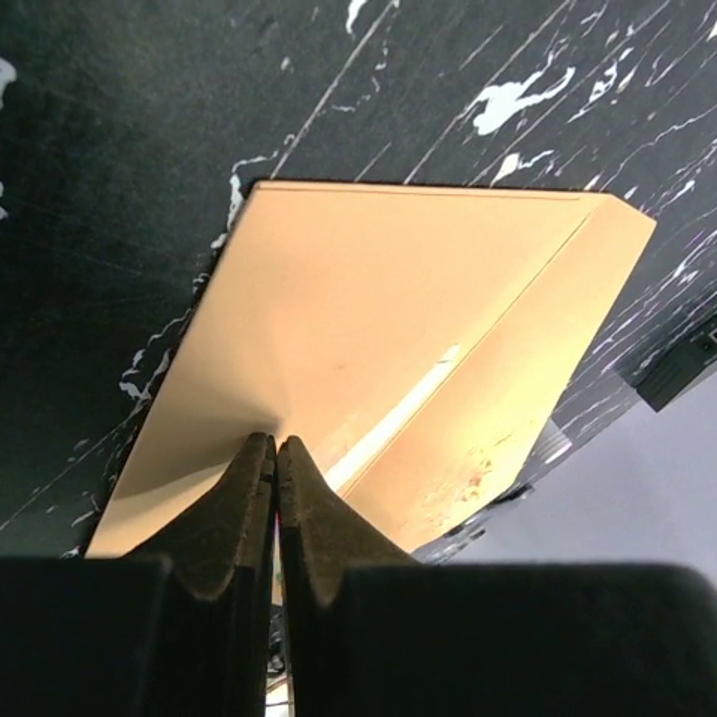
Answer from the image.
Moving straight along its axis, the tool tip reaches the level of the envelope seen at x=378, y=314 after 9 millimetres.
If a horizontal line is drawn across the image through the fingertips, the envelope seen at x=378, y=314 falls above it.
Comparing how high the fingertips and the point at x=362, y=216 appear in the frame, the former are lower.
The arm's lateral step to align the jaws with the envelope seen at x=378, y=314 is 22 millimetres right.
